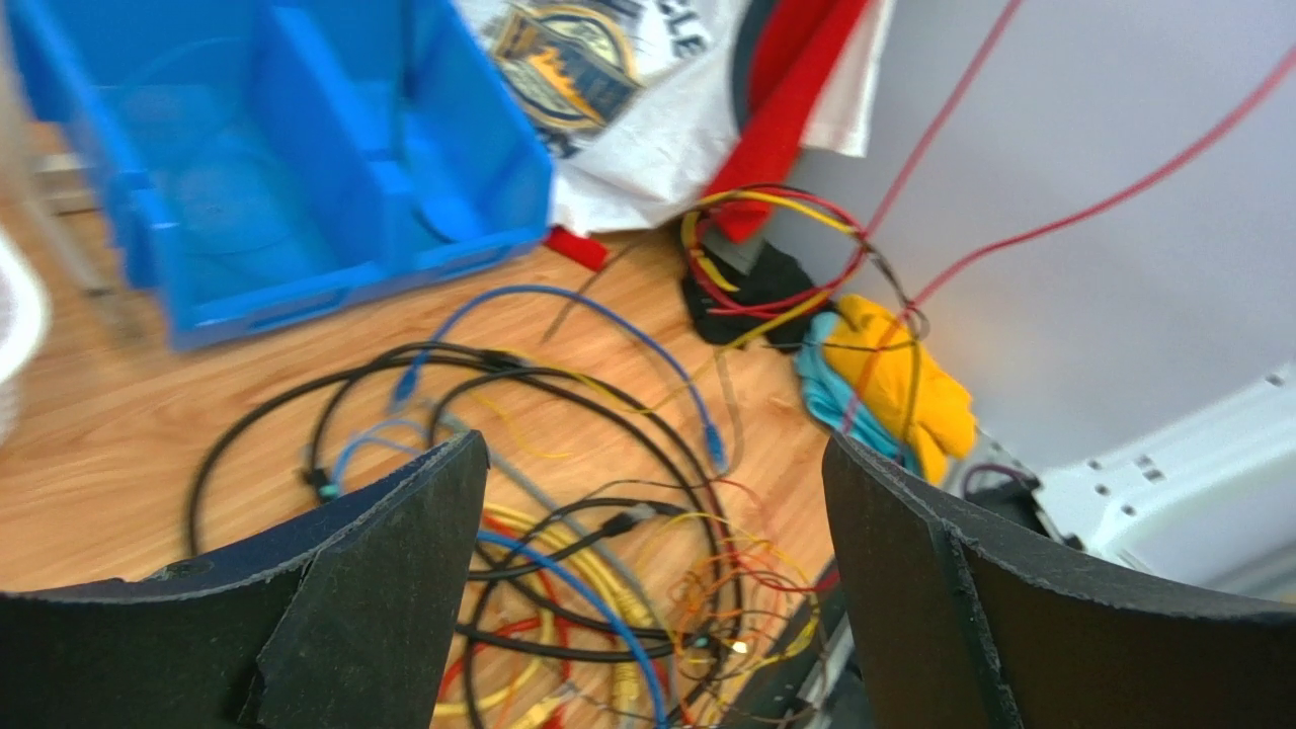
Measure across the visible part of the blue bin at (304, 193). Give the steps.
True span ~ 30.4 cm
Edges: (90, 179), (490, 64)
Apparent span = sqrt((490 - 90)**2 + (179 - 64)**2) = 416 px
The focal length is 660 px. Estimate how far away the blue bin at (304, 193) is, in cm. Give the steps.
Distance = focal length * true span / apparent span = 660 * 30.4 / 416 = 48.2 cm
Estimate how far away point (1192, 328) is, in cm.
61.1
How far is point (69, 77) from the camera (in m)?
0.359
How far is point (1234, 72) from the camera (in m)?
0.528
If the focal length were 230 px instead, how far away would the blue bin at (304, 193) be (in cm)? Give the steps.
Distance = focal length * true span / apparent span = 230 * 30.4 / 416 = 16.8 cm
